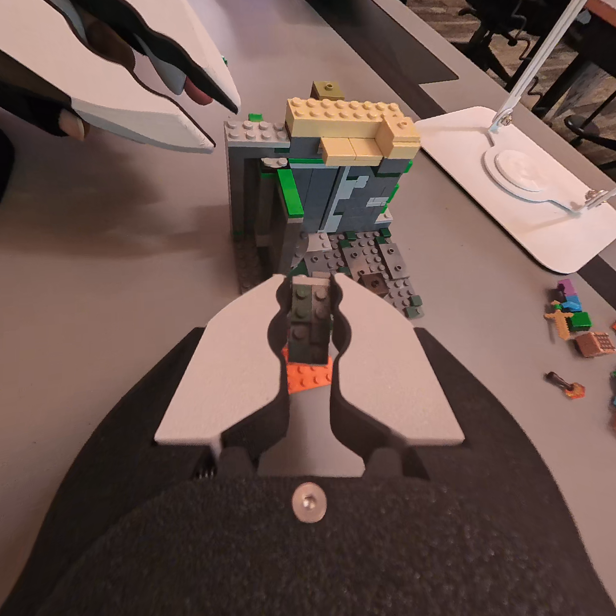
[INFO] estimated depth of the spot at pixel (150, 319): 18.3 cm
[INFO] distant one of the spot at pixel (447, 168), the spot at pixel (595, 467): The spot at pixel (447, 168)
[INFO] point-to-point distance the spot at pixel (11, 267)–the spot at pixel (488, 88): 58.2 cm
